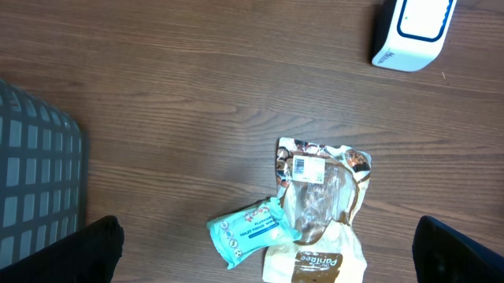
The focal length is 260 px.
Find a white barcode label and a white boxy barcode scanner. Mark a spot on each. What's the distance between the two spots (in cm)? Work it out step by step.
White barcode label: at (309, 169), depth ≈ 39.9 cm
White boxy barcode scanner: at (412, 28), depth ≈ 38.3 cm
Offset across the image ≈ 26.4 cm
Depth offset = 39.9 − 38.3 = 1.6 cm
Distance = √(offset across the image² + depth offset²) = √(26.4² + 1.6²) = 26.4 cm
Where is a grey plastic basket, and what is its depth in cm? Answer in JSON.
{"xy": [42, 137], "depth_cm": 28.3}
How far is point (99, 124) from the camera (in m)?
0.405
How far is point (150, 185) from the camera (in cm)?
40.1
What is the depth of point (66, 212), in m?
0.333
